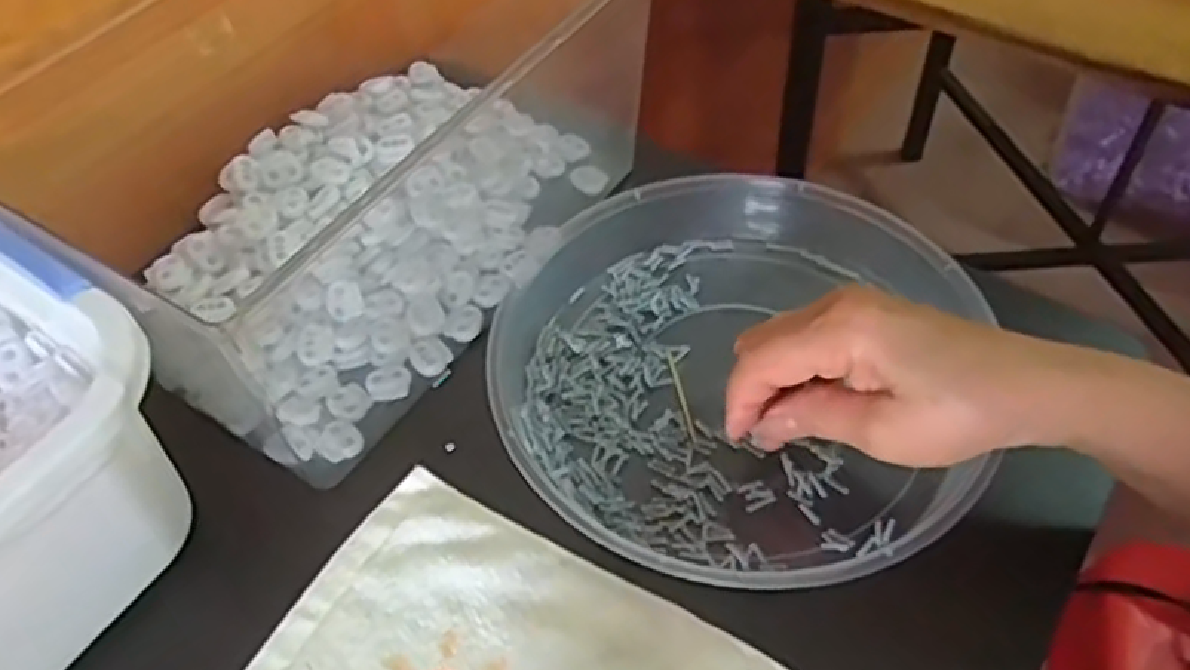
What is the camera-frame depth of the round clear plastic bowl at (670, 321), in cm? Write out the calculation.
Opposite edges: (492, 321), (996, 321)
True span across the line of sight ≈ 23.7 cm
Span in the image = 996 - 492 = 504 px
Focal length ≈ 930 px
Distance = focal length * true span / span in the image = 930 * 23.7 / 504 = 43.7 cm
